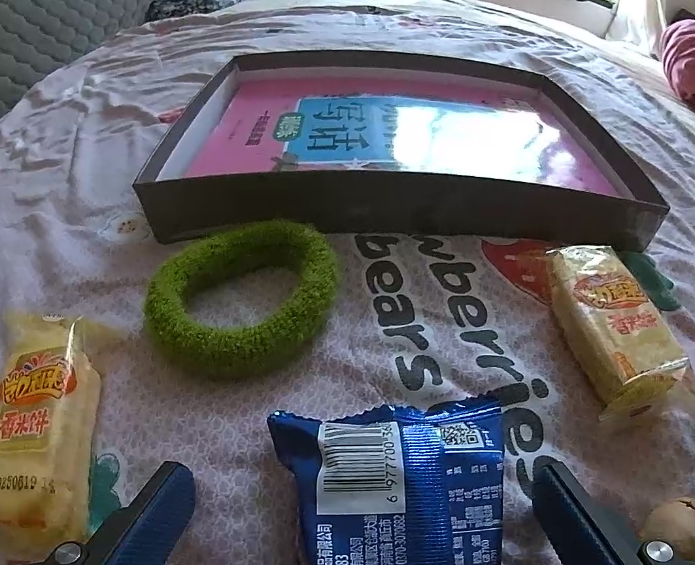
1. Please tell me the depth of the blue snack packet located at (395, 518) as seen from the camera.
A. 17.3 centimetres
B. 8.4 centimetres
B
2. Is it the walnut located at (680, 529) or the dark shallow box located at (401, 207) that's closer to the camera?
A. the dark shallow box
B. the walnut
B
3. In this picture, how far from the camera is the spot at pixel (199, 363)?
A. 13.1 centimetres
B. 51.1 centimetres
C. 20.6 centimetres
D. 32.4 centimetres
A
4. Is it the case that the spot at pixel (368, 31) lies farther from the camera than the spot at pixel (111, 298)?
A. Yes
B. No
A
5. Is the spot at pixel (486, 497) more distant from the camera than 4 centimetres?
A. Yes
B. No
A
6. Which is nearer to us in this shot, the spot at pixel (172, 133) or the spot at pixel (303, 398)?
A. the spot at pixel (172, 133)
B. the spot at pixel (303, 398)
B
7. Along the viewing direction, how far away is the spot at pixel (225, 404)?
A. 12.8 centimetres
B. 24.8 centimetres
A
